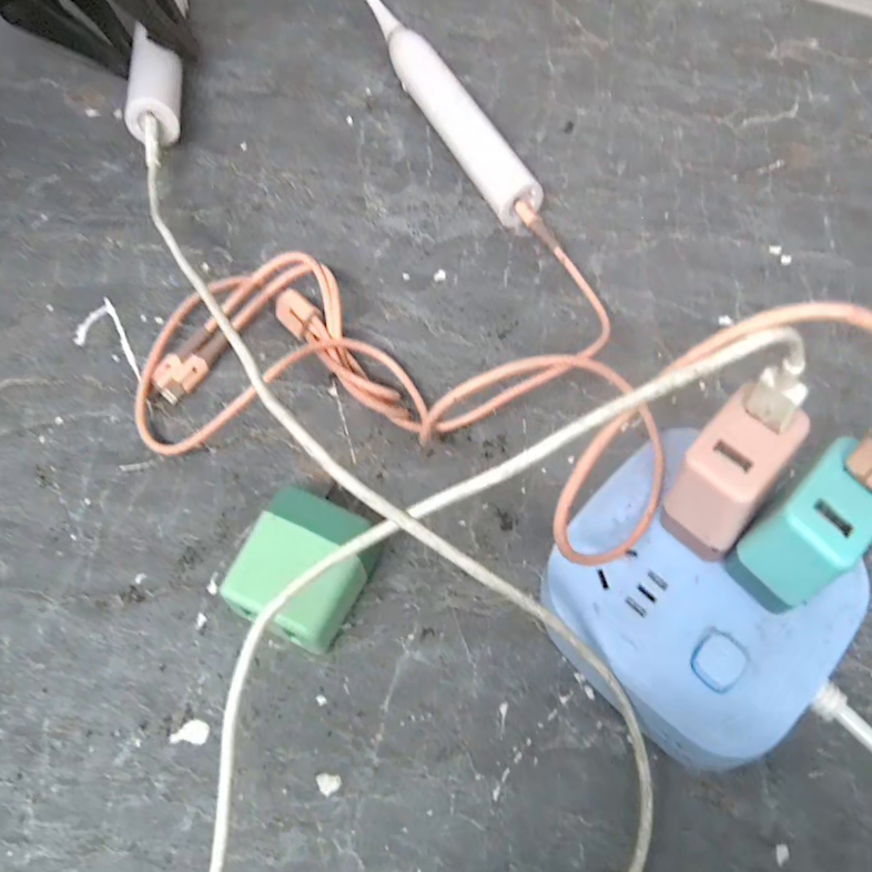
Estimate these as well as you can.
Guess the length of the charging plug at (x=740, y=454). (Unit: centimetres) Reply in plain English. 6.0cm end to end.
So how far away from us is the charging plug at (x=740, y=454) in this picture, in centimetres? Reply in plain English. It's roughly 23.0cm from the lens.
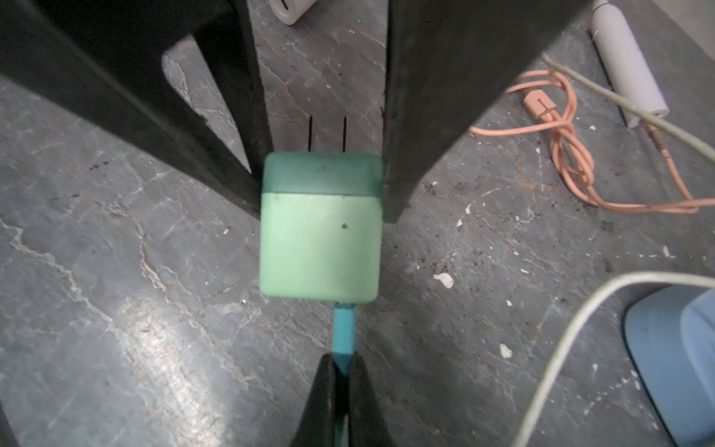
So how far away from us is the green adapter in this picture, in centimetres? Reply in plain English. It's roughly 7.7cm from the lens.
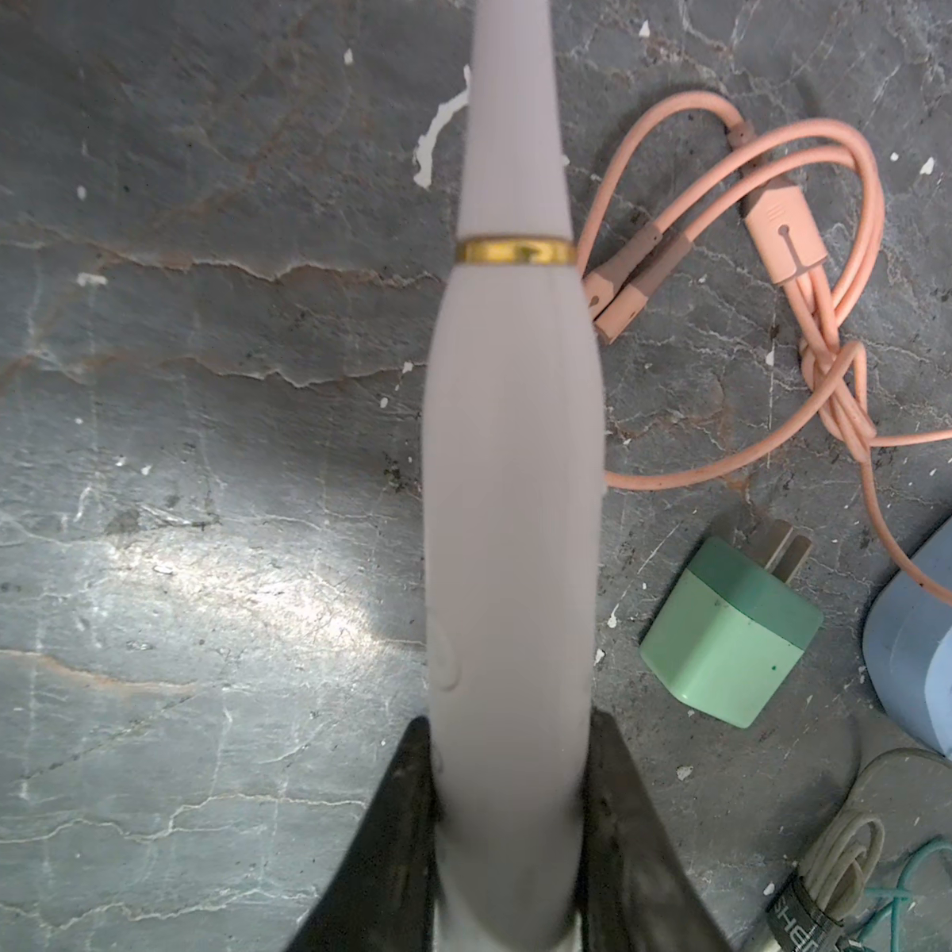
So how far away from us is the green adapter in this picture, in centimetres? Reply in plain English. It's roughly 15.9cm from the lens.
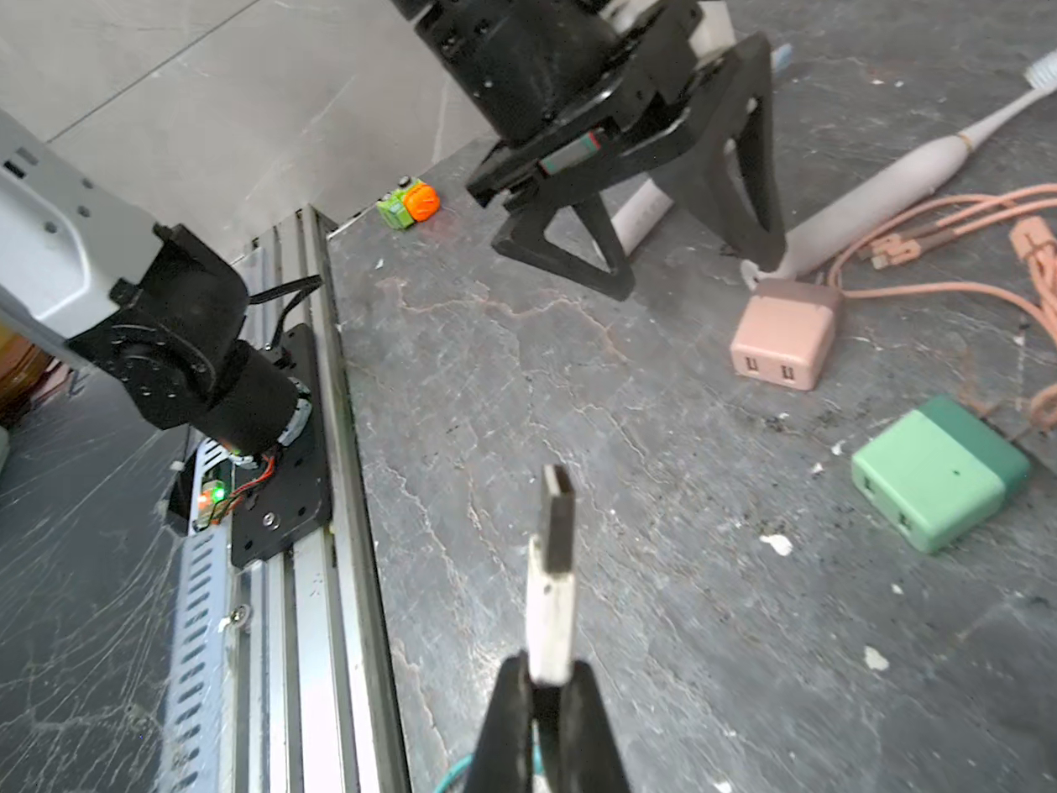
So how far away from us is the green plug at (x=942, y=470) in this picture, in centimetres? Reply in plain English. It's roughly 21.2cm from the lens.
